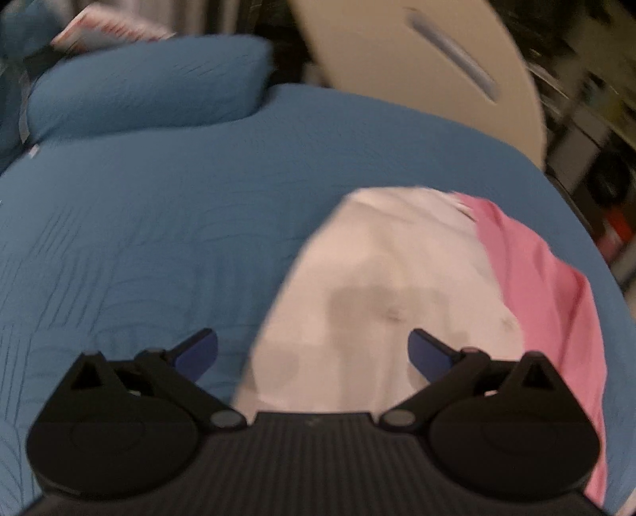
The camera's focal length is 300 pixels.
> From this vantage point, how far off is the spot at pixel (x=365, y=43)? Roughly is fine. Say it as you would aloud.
Sixty-seven centimetres
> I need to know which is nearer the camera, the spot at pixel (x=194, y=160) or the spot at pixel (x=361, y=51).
The spot at pixel (x=194, y=160)
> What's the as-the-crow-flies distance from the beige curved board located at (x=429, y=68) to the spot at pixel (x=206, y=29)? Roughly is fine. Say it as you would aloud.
One hundred eight centimetres
